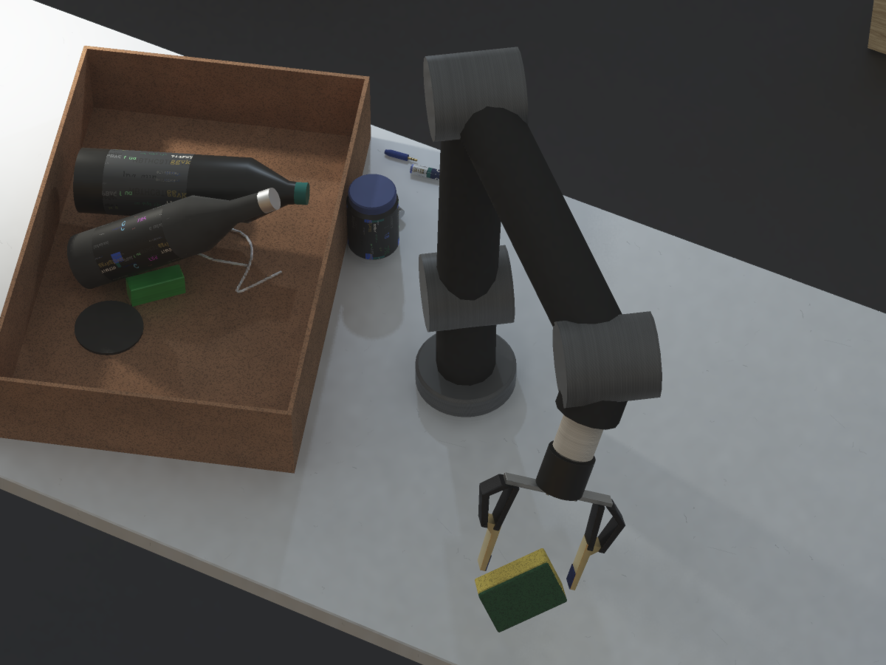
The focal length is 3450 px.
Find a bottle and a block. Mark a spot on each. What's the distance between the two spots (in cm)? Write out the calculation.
Bottle: pixel (160, 236), depth ≈ 452.8 cm
Block: pixel (155, 285), depth ≈ 459.7 cm
Difference across the image ≈ 6.5 cm
Depth difference = 459.7 - 452.8 = 6.9 cm
Distance = sqrt(difference across the image^2 + depth difference^2) = sqrt(6.5^2 + 6.9^2) = 9.5 cm
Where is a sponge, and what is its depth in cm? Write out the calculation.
Pixel: (520, 590)
Edge pixels: (484, 607), (556, 574)
Size in the image = sqrt((556 - 484)^2 + (607 - 574)^2) = 79 px
Real size ≈ 9.3 cm
Distance = focal length * real size / size in the image = 3450 * 9.3 / 79 = 406.1 cm
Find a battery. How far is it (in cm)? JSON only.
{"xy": [424, 171], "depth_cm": 476.3}
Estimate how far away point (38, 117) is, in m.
4.846
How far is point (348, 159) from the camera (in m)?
4.631
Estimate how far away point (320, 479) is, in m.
4.435
